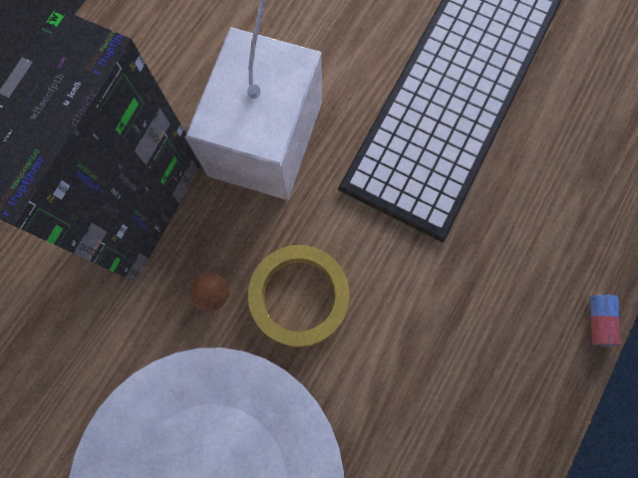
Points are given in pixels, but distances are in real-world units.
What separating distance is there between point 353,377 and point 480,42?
0.418m

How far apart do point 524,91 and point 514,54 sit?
1.75 inches

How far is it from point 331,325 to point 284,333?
0.048 metres

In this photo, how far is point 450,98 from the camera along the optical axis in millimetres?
596

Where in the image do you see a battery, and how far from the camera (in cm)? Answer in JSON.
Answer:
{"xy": [605, 320], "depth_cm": 52.3}

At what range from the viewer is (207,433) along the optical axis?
51.8 centimetres

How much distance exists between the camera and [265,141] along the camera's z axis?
1.590 ft

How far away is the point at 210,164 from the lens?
21.39 inches

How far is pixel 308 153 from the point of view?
596 millimetres

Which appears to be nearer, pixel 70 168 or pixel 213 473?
pixel 70 168

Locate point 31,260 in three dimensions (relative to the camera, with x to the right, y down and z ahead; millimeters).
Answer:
(-316, 24, 567)

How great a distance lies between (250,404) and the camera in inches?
20.55

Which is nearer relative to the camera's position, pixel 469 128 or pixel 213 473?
pixel 213 473

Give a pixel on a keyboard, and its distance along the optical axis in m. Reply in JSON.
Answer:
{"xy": [447, 111], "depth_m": 0.589}

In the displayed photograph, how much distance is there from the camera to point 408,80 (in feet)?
1.965

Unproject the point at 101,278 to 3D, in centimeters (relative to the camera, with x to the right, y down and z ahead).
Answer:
(-23.7, 4.3, 56.2)

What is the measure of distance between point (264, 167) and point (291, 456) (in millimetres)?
286

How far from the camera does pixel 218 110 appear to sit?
493mm
